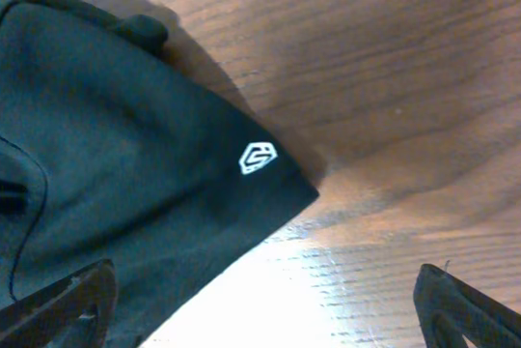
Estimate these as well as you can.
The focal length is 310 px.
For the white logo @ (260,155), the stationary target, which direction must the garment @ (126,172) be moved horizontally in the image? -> right
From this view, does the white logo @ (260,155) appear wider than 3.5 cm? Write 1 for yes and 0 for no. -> 0
